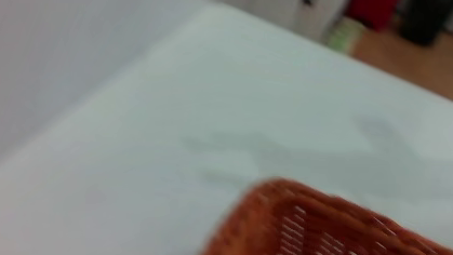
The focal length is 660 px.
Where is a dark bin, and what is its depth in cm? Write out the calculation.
Pixel: (429, 12)
Opposite edges: (407, 1), (447, 21)
Apparent size = √((447 − 407)² + (21 − 1)²) = 45 px
Physical size ≈ 17.7 cm
Depth = focal length × physical size ÷ apparent size = 660 × 17.7 ÷ 45 = 259.6 cm
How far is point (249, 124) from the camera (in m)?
0.616
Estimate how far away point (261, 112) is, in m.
0.639
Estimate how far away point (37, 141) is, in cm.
51.4
